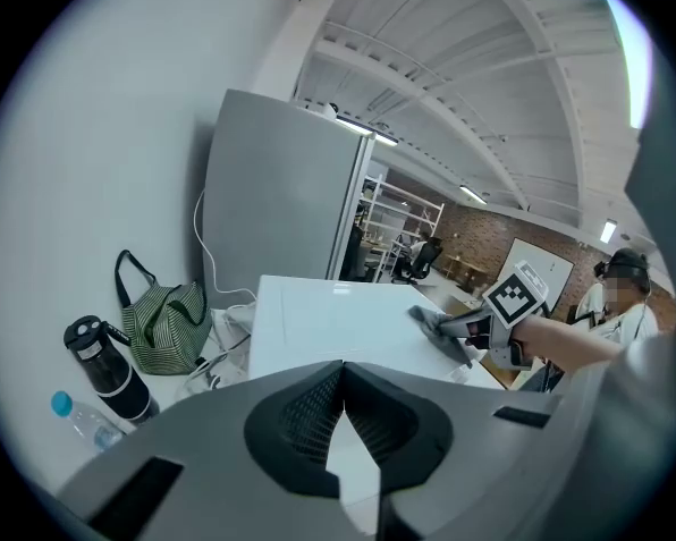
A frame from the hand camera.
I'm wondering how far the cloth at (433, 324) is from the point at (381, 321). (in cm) 11.5 centimetres
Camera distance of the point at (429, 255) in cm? 288.5 centimetres
